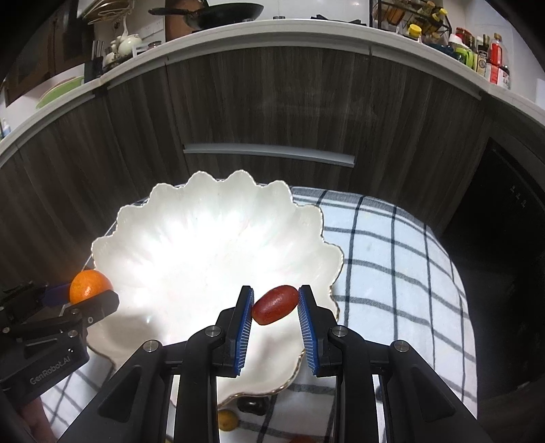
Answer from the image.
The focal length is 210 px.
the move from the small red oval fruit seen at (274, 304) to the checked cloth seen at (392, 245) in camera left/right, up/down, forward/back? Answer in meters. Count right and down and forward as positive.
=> 0.168, -0.022, 0.159
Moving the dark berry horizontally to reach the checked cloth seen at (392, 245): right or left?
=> right
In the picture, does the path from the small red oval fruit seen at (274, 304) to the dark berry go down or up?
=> down
